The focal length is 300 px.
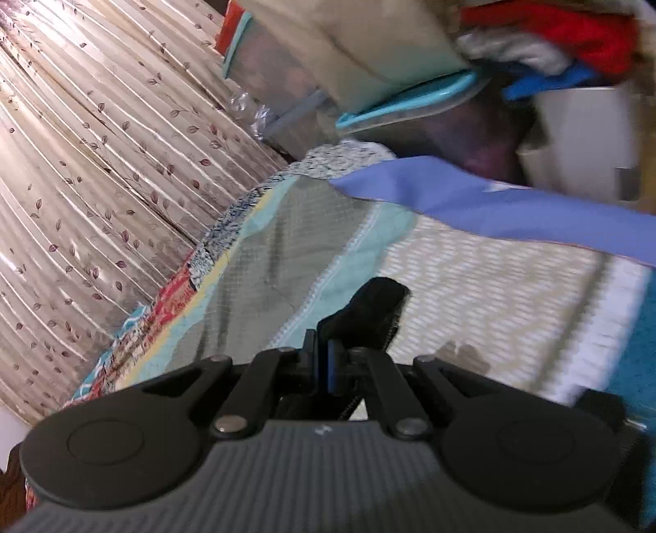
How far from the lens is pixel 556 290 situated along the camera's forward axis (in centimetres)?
19.4

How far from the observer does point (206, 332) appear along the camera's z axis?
1.863 ft

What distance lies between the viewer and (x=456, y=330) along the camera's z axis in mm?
249

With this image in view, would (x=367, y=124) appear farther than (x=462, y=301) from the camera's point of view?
Yes

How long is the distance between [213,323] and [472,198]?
1.633 ft

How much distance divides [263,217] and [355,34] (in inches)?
15.33

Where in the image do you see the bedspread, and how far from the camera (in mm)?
(472, 279), 268 mm

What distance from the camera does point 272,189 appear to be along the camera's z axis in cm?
66.5

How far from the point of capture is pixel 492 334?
21.9 cm

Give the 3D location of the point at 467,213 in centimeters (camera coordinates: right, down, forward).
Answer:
(16.8, -5.9, 32.9)

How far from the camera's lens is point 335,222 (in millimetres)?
506

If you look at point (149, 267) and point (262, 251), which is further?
point (149, 267)

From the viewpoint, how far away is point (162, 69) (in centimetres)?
91.7

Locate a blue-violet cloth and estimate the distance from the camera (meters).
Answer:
(513, 213), 0.276 meters

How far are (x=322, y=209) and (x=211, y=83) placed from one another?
2.982 ft

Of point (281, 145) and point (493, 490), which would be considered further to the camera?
point (281, 145)

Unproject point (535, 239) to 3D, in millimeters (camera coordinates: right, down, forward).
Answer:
(199, -24, 238)

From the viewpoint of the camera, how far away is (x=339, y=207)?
51.3 cm

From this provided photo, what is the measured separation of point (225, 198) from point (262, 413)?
4.087 ft

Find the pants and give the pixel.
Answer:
(369,312)
